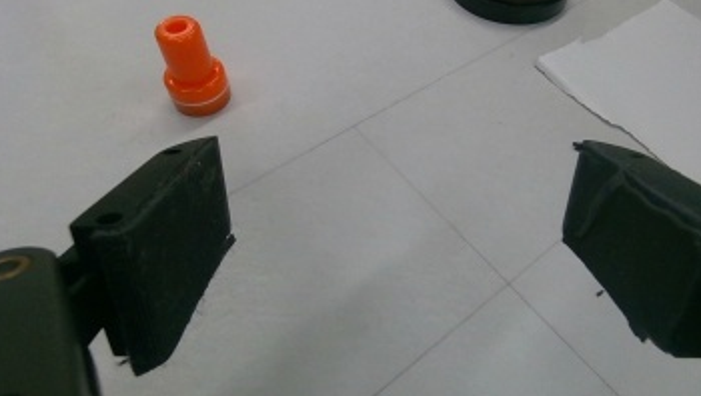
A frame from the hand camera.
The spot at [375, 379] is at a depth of 13.2 centimeters.
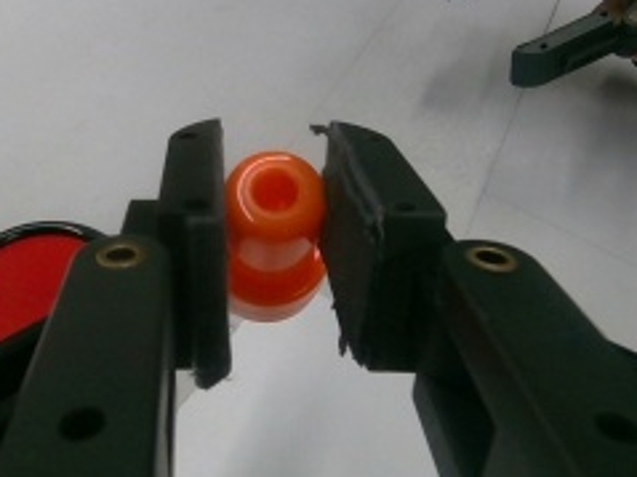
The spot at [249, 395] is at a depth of 20.2 centimeters.
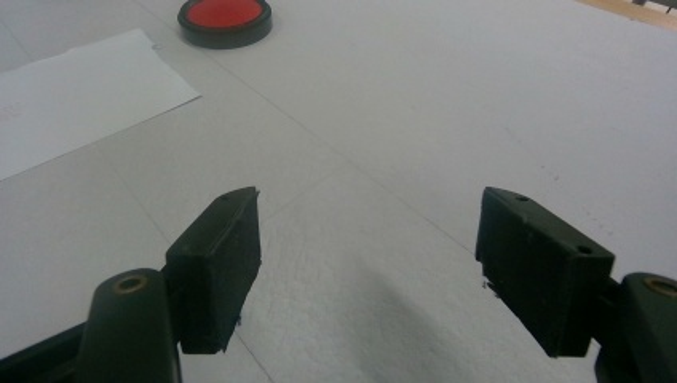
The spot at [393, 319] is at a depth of 13.1 centimeters.
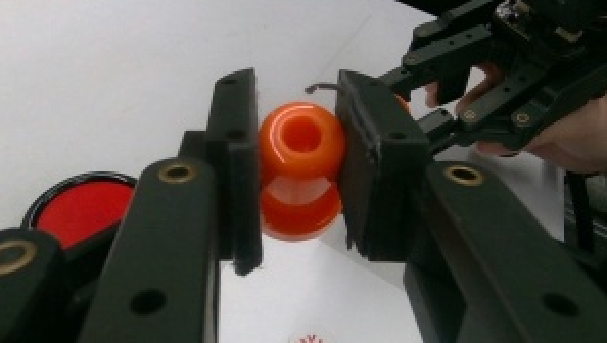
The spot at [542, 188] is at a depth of 33.4 centimeters.
